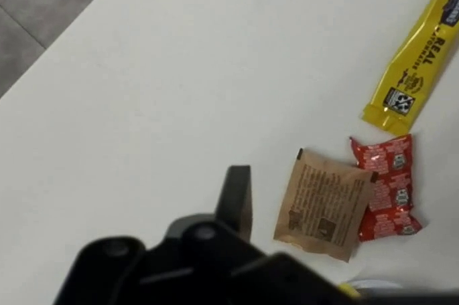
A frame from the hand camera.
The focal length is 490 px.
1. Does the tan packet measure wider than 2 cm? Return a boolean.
true
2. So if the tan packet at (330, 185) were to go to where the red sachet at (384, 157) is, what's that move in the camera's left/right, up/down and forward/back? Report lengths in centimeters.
right: 3.1 cm, then up: 1.7 cm, then back: 0.2 cm
